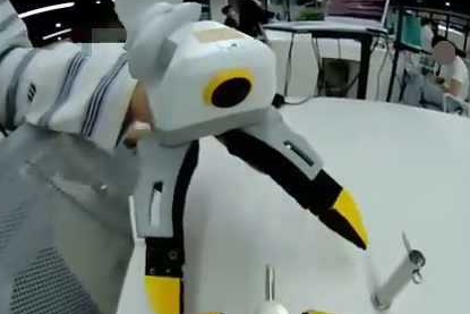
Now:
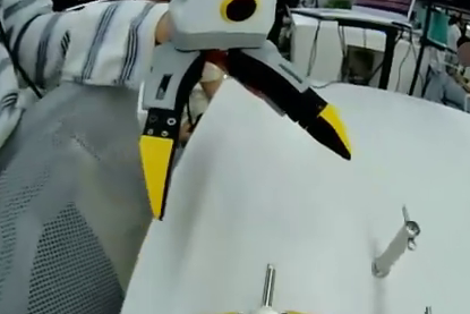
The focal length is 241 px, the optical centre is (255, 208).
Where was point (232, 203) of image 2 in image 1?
[214, 245]
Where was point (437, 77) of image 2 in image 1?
[413, 80]
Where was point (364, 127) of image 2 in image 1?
[349, 144]
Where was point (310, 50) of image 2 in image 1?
[286, 66]
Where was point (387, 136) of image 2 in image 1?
[374, 151]
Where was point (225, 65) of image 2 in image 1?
moved
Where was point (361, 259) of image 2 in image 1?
[360, 288]
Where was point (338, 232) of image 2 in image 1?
[333, 268]
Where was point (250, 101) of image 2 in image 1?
hidden
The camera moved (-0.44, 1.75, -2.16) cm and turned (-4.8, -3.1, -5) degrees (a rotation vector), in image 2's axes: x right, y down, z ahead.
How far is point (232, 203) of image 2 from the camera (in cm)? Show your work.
In image 1: (214, 245)
Lens distortion: small
With the camera's turn undone = (214, 245) rotated by (4.8, 3.1, 5) degrees = (225, 221)
Parallax in y = 221 - 203 = 18 px
Pixels from centre = 221 - 208 = 13 px
Depth = (focal length · move down - pixels from centre · move ahead) / parallax = (241 · 1.75 - 13 · (-2.16)) / 18 = (421.75 - (-28.08)) / 18 = 449.83 / 18 = 25.0 cm
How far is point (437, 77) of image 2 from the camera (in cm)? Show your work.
In image 1: (413, 80)
Lens distortion: too large to triangulate
Depth ≈ 129.1 cm
